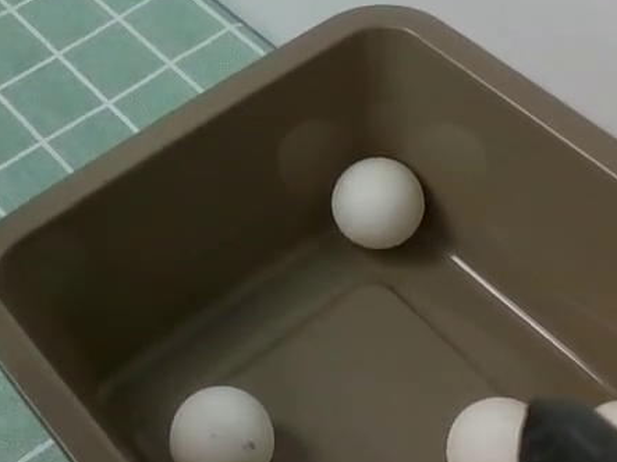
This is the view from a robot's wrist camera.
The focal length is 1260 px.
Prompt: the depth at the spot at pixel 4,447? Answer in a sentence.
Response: It's roughly 51.0 cm from the lens.

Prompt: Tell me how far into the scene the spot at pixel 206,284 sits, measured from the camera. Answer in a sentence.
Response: That's 54.8 cm.

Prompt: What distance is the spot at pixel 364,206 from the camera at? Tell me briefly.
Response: Roughly 54.7 cm from the viewpoint.

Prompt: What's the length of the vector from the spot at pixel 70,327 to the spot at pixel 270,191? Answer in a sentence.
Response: The distance is about 10.6 cm.

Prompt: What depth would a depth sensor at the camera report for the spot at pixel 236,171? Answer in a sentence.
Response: I'd estimate 52.8 cm.

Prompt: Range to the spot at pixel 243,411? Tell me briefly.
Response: About 48.3 cm from the camera.

